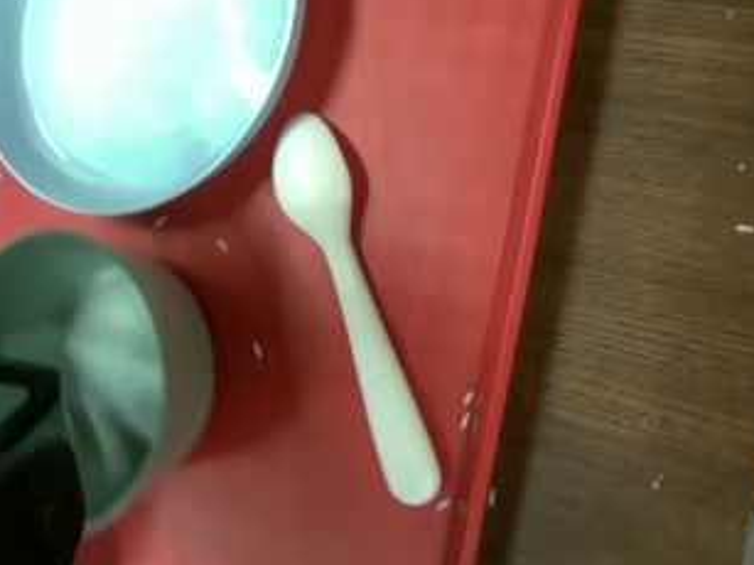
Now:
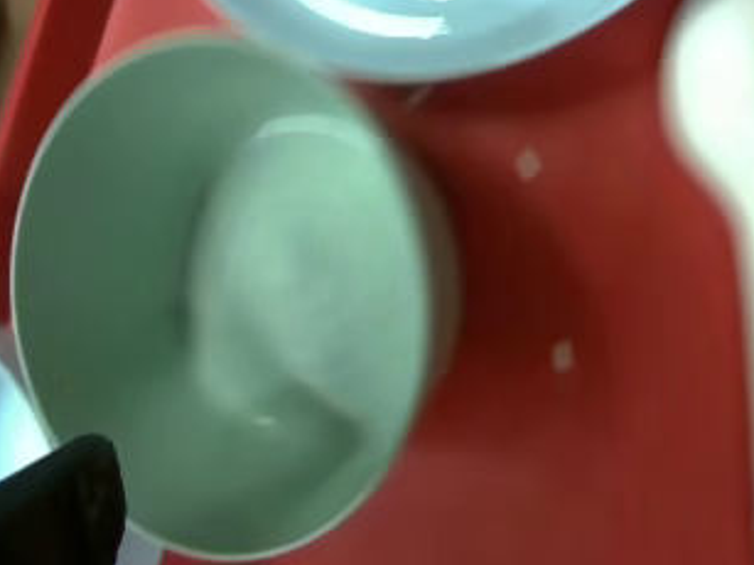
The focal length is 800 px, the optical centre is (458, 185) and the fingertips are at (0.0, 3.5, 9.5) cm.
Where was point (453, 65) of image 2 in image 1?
[173, 192]
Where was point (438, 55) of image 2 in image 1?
[162, 192]
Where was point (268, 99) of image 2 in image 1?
[83, 263]
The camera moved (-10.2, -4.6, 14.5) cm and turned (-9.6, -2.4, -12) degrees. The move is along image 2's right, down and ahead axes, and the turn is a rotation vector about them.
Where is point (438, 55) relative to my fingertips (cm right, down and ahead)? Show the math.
Match in image 1: (162, 192)
Lens distortion: small
Corrected for the turn = (162, 192) rotated by (9.6, 2.4, 12) degrees = (213, 0)
Parallax in x = 213 − 438 = -225 px
Pixels from centre = 213 − 458 = -245 px
Depth = (focal length × move right − pixels from centre × move ahead) ÷ parallax = (800 × (-10.2) − (-245) × 14.5) ÷ (-225) = (-8160 − (-3552.5)) ÷ (-225) = -4607.5 ÷ (-225) = 20.5 cm
Right of the camera = (x − centre x) × depth ÷ focal length = (438 − 458) × 20.5 ÷ 800 = -0.5 cm
Down from the camera = (y − centre y) × depth ÷ focal length = (55 − 185) × 20.5 ÷ 800 = -3.3 cm
Offset = (right, down, depth) − fingertips = (-0.5, -3.3, 20.5) − (0.0, 3.5, 9.5) = (-0.5, -6.8, 11.0) cm
Would the fingertips close on that exact spot? no
